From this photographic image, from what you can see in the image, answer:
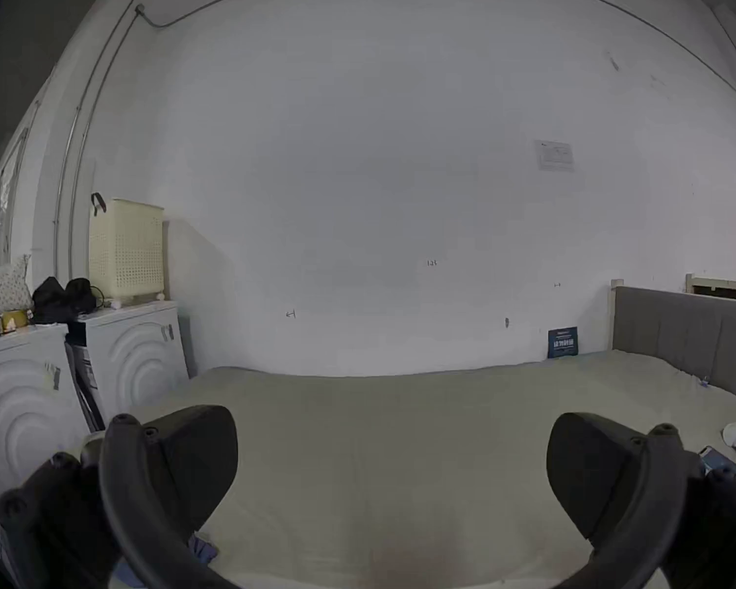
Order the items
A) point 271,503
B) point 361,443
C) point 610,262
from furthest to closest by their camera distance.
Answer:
point 610,262
point 361,443
point 271,503

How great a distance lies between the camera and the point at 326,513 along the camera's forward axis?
417 mm

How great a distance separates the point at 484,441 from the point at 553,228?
1013 millimetres

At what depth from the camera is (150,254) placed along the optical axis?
45.01 inches

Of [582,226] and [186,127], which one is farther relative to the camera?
[186,127]

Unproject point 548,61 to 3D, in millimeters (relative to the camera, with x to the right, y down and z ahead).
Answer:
(990, -1328, 959)

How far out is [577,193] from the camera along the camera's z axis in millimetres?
1042

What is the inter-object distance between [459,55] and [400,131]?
590 mm

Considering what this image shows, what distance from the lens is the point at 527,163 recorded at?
3.478ft

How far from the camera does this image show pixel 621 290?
93.4 centimetres

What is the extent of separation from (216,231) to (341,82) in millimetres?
967

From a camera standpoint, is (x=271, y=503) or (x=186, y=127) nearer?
(x=271, y=503)

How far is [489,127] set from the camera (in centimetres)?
106.1

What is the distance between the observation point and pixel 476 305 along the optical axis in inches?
45.23

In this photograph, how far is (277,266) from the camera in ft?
4.04

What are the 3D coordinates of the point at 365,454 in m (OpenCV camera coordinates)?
(-0.014, 0.390, 0.611)

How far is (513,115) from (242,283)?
1.55 m

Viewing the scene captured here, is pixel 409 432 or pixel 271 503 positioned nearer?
pixel 271 503

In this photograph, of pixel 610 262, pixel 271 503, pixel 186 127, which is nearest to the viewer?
pixel 271 503

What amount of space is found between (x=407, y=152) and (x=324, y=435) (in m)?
1.14

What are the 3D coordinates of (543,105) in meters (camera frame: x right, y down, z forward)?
(0.881, -0.977, 1.007)

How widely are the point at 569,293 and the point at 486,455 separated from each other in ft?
3.16

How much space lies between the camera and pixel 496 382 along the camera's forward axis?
3.090 feet
